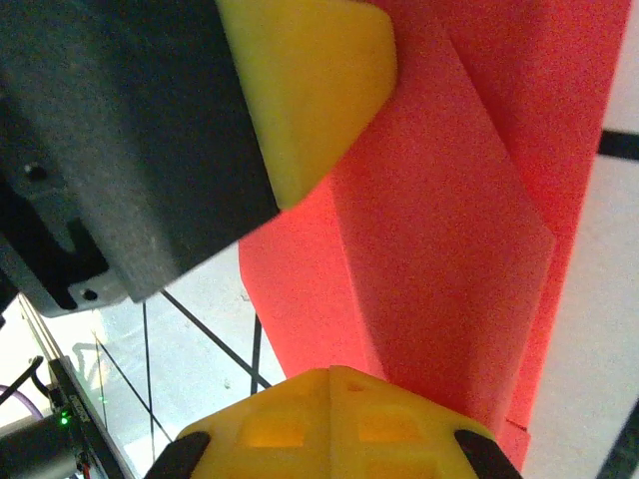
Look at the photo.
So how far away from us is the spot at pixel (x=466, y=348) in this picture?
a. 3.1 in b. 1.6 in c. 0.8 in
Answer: a
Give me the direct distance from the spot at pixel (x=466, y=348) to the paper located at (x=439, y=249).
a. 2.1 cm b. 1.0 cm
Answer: a
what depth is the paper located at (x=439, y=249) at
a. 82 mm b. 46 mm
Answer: a
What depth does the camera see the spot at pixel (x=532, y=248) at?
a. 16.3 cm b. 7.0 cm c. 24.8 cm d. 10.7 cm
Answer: b
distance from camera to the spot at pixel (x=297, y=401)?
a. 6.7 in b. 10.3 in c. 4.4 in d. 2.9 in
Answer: d
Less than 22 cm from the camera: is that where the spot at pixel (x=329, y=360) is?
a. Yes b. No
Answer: a
